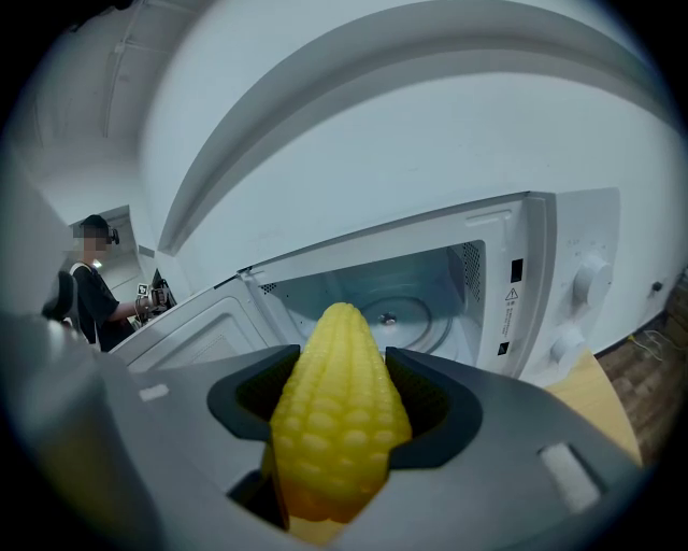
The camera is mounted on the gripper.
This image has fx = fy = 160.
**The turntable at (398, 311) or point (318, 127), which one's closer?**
The turntable at (398, 311)

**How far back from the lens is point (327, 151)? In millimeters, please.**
440 mm

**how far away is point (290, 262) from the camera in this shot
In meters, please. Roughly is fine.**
0.18 m

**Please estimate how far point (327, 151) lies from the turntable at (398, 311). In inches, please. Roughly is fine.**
20 in

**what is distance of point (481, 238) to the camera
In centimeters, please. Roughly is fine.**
11 cm

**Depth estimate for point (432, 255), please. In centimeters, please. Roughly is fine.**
36 cm

